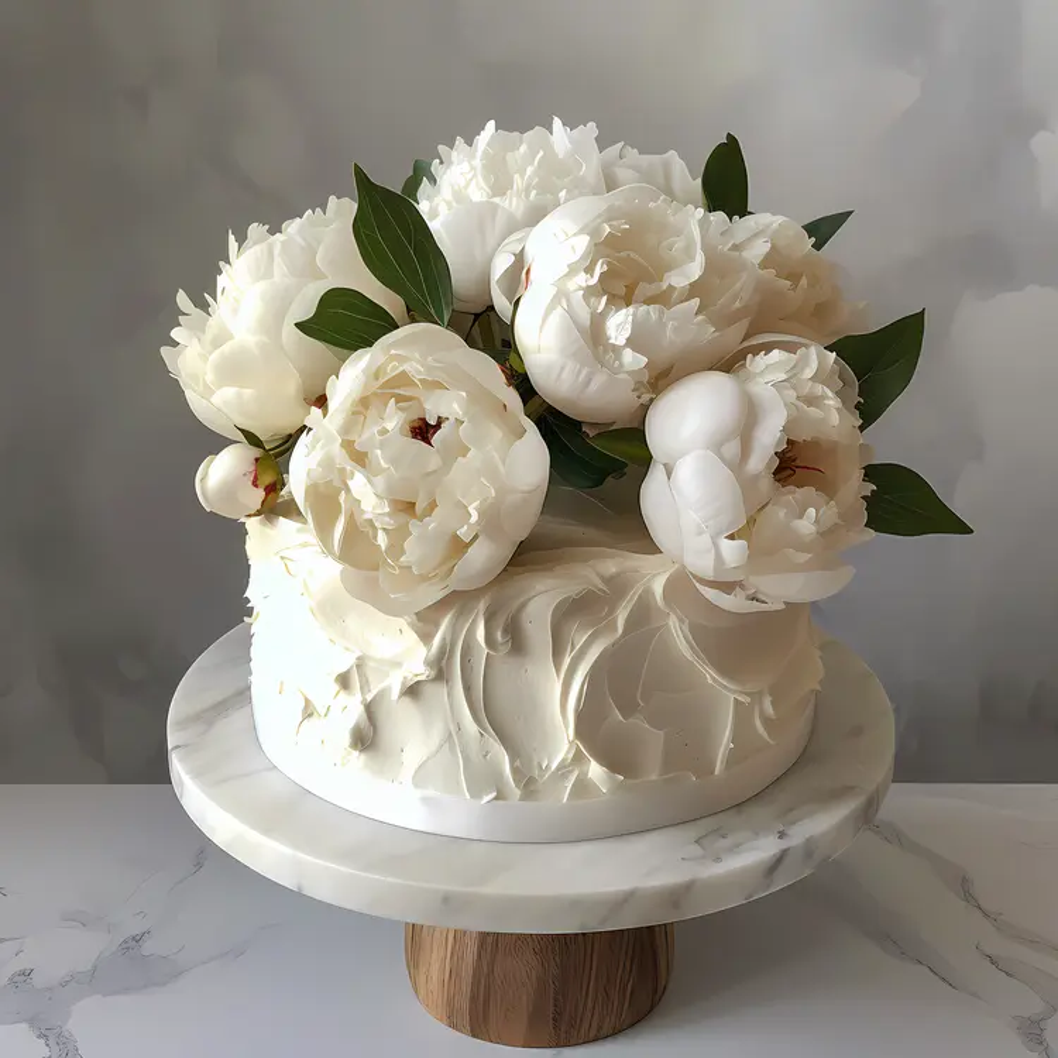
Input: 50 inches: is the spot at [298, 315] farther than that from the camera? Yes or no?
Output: No.
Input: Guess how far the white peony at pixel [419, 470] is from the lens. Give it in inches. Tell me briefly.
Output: 25.5 inches or so.
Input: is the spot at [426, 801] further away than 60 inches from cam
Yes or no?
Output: No.
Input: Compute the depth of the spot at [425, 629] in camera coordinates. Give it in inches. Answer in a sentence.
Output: The spot at [425, 629] sits about 27.4 inches away.
